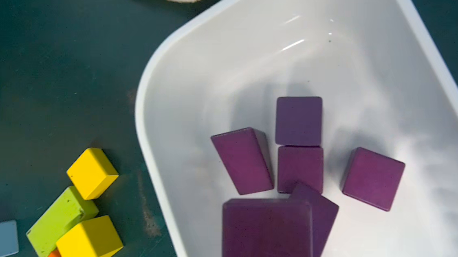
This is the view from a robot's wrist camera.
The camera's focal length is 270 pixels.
1. Which horizontal direction in the image must a gripper holding the small purple cube @ 375,172 go to deliver it to the dark purple oblong brick @ 266,226, right or left?
Options: left | right
left
2. Suppose the picture is drawn on a screen starting at its top row. Which shows up first, the dark purple oblong brick @ 266,226 or the small purple cube @ 375,172?
Options: the small purple cube | the dark purple oblong brick
the small purple cube
3. If the camera were pointing due south, would the small purple cube @ 375,172 be west or east of the dark purple oblong brick @ 266,226?
Options: west | east
west
4. Suppose a leash fixed at the camera lets a toy go as far as the dark purple oblong brick @ 266,226 at most. Could the toy get to the small purple cube @ 375,172?
Options: yes | no
no
5. In pixel coordinates where y counts downward from the top row, which of the small purple cube @ 375,172 or the dark purple oblong brick @ 266,226 has the smaller y value?
Options: the dark purple oblong brick | the small purple cube
the small purple cube
